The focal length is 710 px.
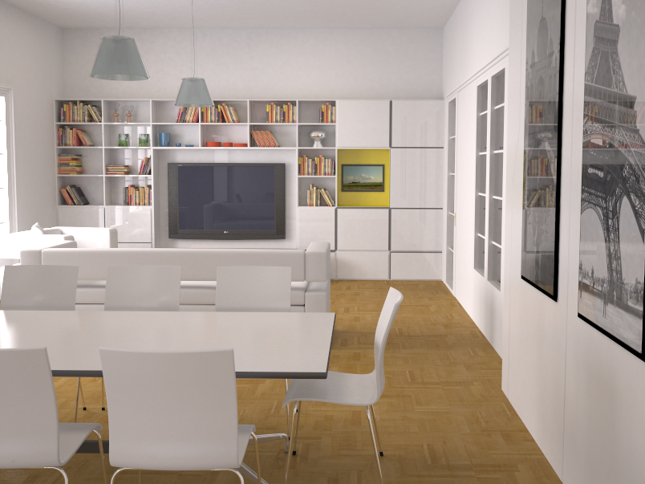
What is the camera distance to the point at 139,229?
996 centimetres

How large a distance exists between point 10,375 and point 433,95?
8245mm

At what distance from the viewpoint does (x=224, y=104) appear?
32.2ft

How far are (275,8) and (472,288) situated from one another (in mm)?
4199

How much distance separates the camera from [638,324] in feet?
8.27

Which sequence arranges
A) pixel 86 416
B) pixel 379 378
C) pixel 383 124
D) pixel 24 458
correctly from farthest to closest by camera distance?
pixel 383 124 > pixel 86 416 > pixel 379 378 > pixel 24 458

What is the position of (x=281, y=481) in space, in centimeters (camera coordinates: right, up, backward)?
(-20, -119, -359)

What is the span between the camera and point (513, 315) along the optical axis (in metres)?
4.65

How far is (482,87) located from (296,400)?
15.1 ft

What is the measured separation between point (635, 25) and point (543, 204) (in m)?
1.42

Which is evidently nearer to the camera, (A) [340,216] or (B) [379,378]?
(B) [379,378]

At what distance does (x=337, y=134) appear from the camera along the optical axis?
31.8ft

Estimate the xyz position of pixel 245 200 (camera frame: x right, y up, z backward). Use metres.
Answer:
(-1.09, 0.59, -10.06)

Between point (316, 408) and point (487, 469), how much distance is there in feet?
4.30

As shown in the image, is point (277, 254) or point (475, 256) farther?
point (475, 256)

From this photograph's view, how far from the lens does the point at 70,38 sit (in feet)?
33.2

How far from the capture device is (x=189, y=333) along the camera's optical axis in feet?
11.9

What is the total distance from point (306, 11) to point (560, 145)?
19.7 feet

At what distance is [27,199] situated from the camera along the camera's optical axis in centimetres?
912

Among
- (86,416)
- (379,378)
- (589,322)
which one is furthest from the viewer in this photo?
(86,416)

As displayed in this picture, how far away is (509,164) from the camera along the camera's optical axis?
15.7 ft

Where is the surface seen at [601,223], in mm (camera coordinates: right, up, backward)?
(1151, 76, -2900)
